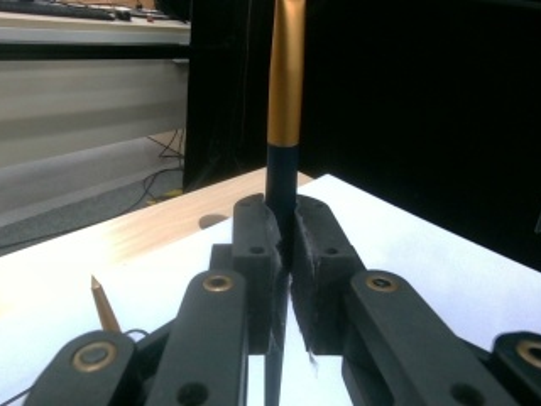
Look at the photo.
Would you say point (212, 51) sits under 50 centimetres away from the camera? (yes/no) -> No.
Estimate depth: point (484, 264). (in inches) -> 19.5 inches.
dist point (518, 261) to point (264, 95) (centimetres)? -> 101.3 centimetres.
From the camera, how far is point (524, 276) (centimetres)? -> 49.0 centimetres.
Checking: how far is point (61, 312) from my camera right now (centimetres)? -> 29.2 centimetres.
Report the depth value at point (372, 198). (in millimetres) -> 605 millimetres.
